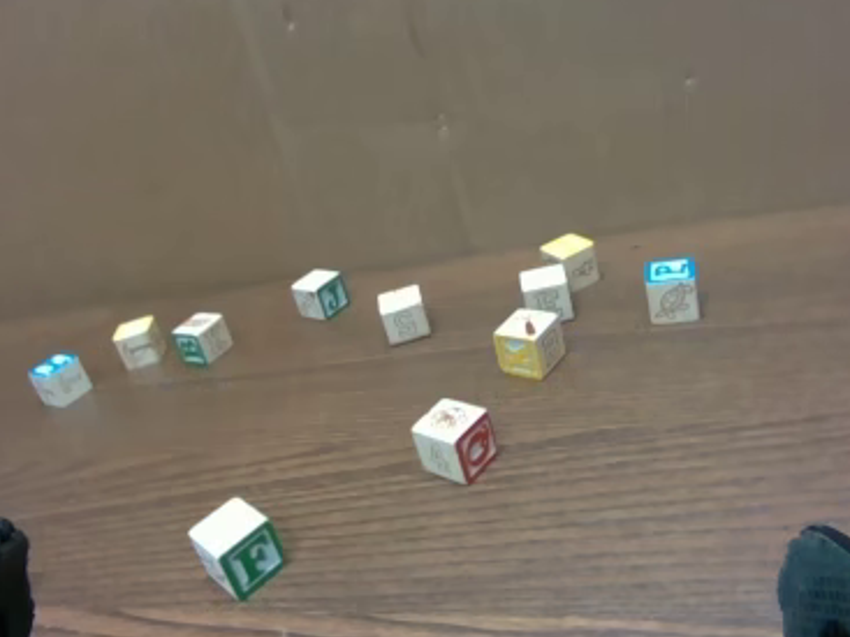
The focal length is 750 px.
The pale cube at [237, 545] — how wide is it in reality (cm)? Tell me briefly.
Close to 3.5 cm.
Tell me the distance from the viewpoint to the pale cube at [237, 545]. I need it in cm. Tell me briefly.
34.8 cm, roughly.
